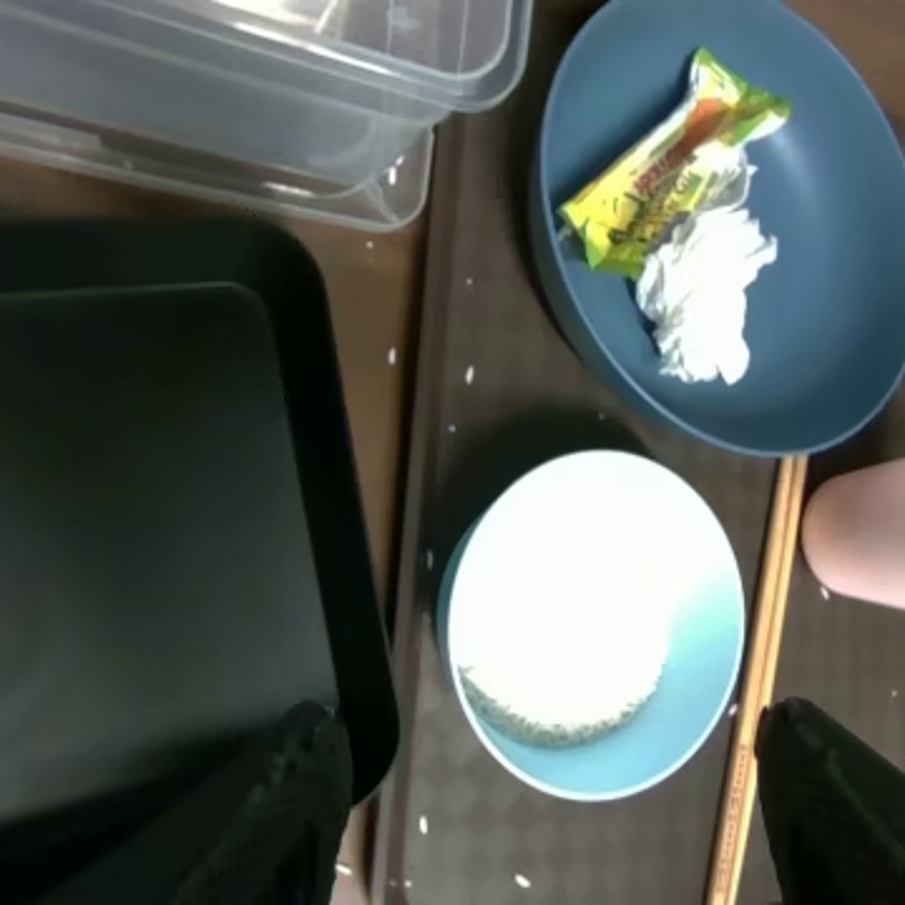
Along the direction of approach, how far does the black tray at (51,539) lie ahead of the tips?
5.7 in.
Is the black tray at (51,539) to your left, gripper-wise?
Yes.
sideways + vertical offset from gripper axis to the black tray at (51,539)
Left 6.0 in; down 2.5 in.
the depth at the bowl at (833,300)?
15.5 in.
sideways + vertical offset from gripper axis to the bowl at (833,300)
Right 5.5 in; down 1.4 in.
